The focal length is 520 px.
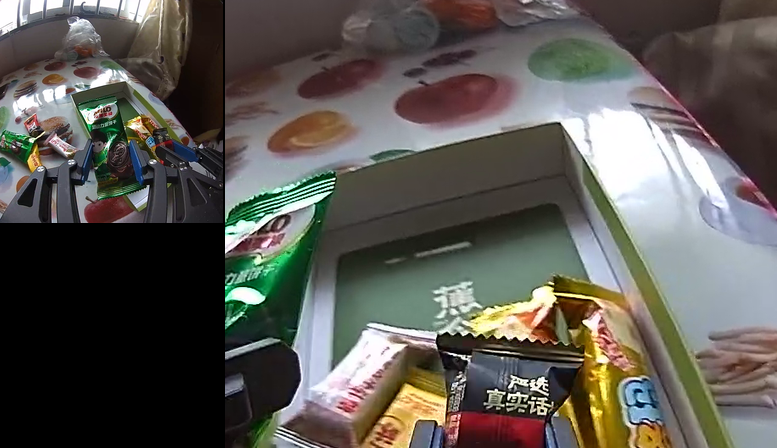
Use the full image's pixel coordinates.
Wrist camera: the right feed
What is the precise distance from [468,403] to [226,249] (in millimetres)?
101

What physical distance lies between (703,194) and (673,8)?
0.475 meters

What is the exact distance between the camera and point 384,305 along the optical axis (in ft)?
0.784

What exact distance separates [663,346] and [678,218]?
0.095 metres

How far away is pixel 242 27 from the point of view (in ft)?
1.881

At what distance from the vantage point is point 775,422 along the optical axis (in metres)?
0.162

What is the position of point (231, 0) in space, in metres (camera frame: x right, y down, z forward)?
(-0.329, -0.293, 0.553)

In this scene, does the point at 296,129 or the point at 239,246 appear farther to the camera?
the point at 296,129

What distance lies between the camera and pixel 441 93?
415 mm

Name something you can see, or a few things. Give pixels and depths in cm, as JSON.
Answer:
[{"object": "black-and-red snack packet", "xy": [503, 443], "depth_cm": 11.0}]

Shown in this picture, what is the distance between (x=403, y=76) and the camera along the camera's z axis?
1.515ft

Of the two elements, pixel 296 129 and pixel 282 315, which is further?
pixel 296 129

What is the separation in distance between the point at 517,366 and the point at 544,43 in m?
0.391

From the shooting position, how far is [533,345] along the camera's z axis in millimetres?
132

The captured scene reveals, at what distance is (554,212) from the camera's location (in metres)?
0.269

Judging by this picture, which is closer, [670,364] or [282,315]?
[282,315]

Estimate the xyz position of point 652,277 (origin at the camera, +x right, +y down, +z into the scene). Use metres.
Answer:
(0.054, 0.018, 0.180)

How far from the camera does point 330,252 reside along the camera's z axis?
0.274 meters
